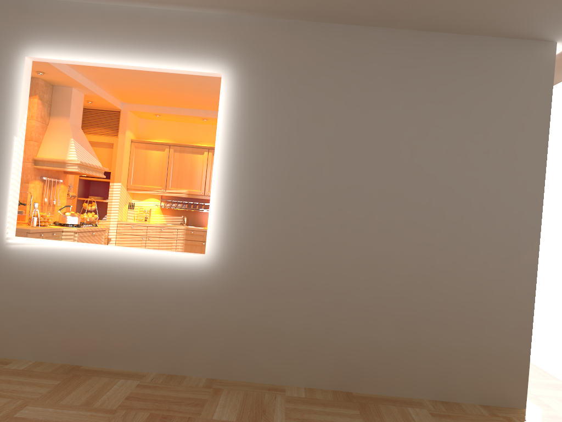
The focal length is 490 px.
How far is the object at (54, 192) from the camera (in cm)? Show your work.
Edges: (56, 178), (54, 204)
True size ≈ 33.3 cm
Size in pixels = √((56 - 54)² + (204 - 178)²) = 26 px
Depth = focal length × true size / size in pixels = 490 × 33.3 / 26 = 627.6 cm
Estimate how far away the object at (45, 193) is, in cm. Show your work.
Edges: (47, 178), (46, 204)
True size ≈ 31.4 cm
Size in pixels = √((47 - 46)² + (204 - 178)²) = 26 px
Depth = focal length × true size / size in pixels = 490 × 31.4 / 26 = 591.8 cm
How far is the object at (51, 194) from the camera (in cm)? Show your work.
Edges: (53, 179), (50, 204)
True size ≈ 32.9 cm
Size in pixels = √((53 - 50)² + (204 - 179)²) = 25 px
Depth = focal length × true size / size in pixels = 490 × 32.9 / 25 = 644.8 cm
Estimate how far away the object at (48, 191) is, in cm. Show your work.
Edges: (48, 178), (47, 204)
True size ≈ 31.7 cm
Size in pixels = √((48 - 47)² + (204 - 178)²) = 26 px
Depth = focal length × true size / size in pixels = 490 × 31.7 / 26 = 597.4 cm
